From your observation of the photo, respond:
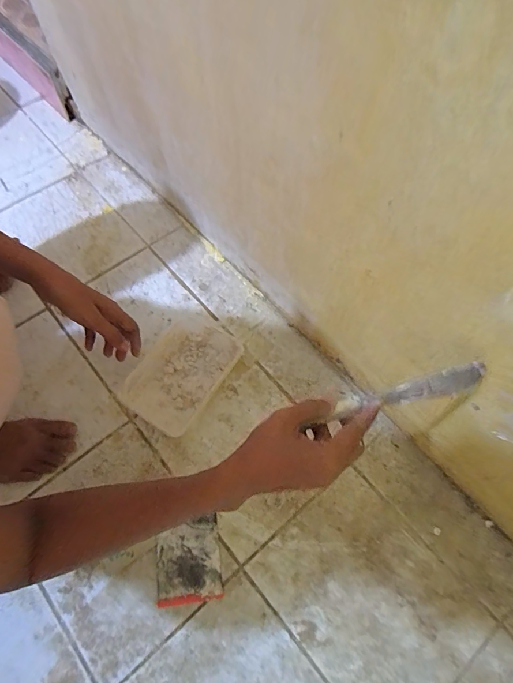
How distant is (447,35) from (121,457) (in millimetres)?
527

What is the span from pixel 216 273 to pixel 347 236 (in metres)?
0.310

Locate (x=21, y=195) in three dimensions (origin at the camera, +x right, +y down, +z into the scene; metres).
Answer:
(-0.456, -0.280, 0.708)

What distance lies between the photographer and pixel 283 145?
364 mm

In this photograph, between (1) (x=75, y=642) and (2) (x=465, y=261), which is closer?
(2) (x=465, y=261)

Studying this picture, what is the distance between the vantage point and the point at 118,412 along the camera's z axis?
52.4 cm

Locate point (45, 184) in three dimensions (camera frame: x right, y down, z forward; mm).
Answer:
(-415, -305, 720)

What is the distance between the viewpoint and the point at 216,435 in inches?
20.23

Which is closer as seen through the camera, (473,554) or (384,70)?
(384,70)

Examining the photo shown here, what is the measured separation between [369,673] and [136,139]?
840 millimetres

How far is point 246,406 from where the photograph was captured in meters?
0.534

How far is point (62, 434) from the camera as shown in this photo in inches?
19.11

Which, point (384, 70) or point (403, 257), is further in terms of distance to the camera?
point (403, 257)

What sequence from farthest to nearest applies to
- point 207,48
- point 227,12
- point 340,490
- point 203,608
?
point 340,490
point 203,608
point 207,48
point 227,12

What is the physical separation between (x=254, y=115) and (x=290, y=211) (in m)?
0.099

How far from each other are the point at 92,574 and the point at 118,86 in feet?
2.284

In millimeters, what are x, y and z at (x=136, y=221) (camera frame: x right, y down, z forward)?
(-224, -220, 684)

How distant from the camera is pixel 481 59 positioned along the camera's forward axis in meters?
0.212

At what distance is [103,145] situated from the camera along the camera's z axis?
775 mm

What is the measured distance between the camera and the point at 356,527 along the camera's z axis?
1.532 feet

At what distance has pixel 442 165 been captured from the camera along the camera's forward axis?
0.260 m

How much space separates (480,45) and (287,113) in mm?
161

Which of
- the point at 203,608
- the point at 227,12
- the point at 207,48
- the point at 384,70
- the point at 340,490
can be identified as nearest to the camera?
the point at 384,70
